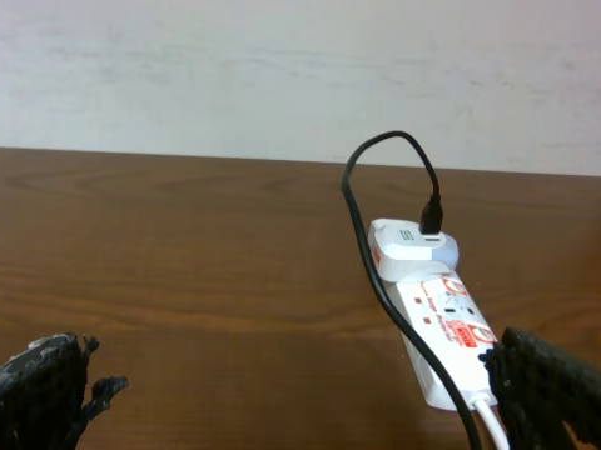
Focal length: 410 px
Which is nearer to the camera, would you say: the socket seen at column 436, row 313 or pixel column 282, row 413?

Pixel column 282, row 413.

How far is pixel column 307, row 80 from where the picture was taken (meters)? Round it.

0.56 meters.

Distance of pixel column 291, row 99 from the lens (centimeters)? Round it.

57 centimeters.

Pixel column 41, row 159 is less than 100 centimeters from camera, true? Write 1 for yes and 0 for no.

1

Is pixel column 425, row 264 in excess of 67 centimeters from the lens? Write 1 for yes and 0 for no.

0

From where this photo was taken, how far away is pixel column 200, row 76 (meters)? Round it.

0.55 meters.

